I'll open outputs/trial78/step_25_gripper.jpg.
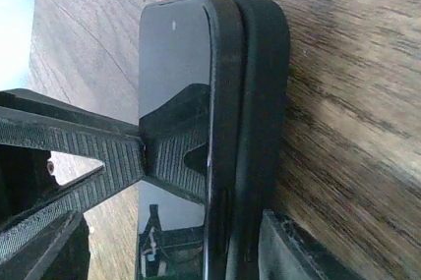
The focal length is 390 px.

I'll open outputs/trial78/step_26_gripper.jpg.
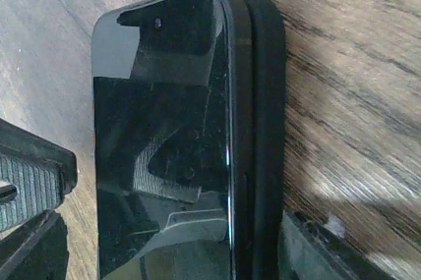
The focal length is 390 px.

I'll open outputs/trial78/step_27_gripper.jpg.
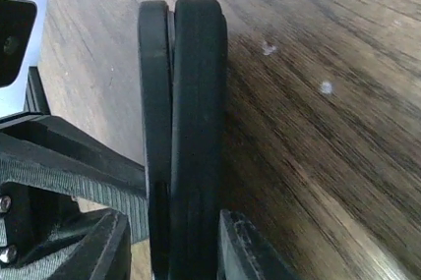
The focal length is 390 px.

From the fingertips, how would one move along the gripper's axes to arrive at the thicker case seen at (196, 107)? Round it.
1 cm right, then 3 cm up, then 1 cm forward
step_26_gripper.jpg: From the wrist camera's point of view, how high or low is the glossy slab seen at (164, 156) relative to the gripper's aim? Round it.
1 cm up
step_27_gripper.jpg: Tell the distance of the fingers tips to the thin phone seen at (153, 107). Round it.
roughly 3 cm
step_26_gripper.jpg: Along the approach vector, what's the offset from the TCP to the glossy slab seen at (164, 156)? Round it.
roughly 2 cm
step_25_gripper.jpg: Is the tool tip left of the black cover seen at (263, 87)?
yep
